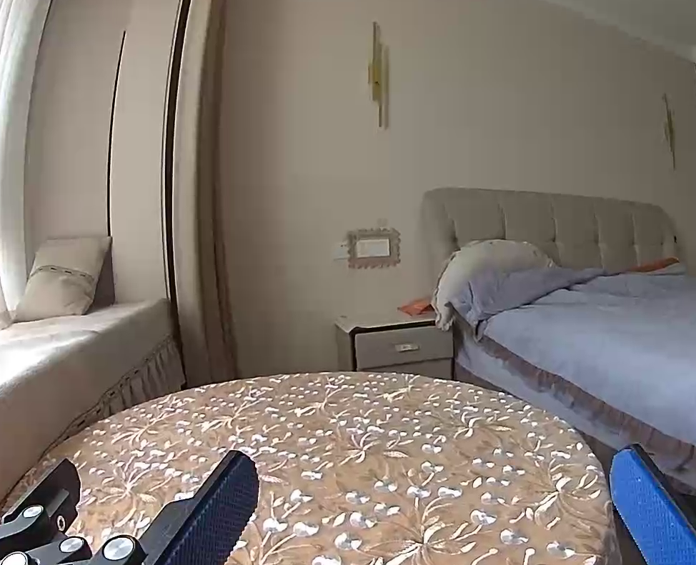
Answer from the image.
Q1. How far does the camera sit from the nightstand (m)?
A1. 1.84

